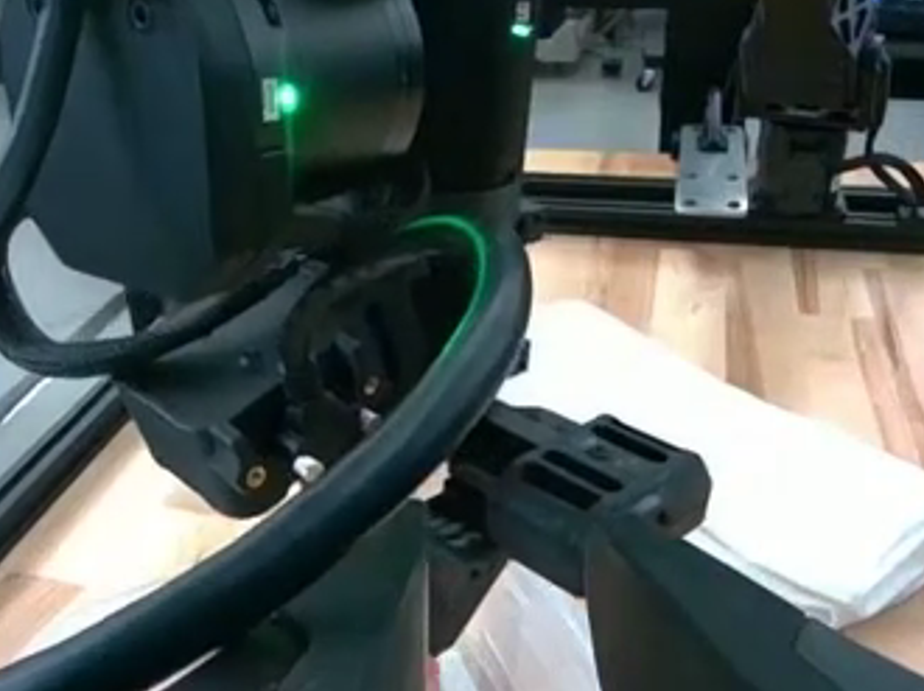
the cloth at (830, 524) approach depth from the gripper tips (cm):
21.9
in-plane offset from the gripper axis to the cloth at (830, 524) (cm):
right: 14.8; down: 11.9
